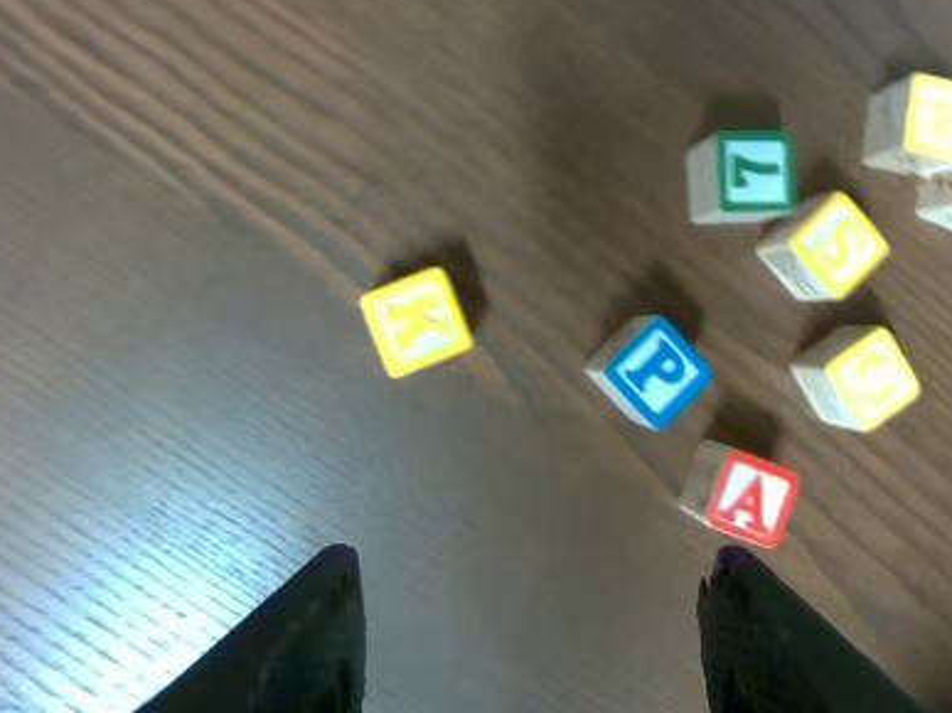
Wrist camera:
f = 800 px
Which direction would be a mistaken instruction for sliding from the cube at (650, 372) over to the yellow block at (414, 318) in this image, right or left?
right
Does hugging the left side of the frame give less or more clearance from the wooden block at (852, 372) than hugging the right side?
more
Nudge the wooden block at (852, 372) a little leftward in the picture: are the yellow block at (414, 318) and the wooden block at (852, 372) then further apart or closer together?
closer together
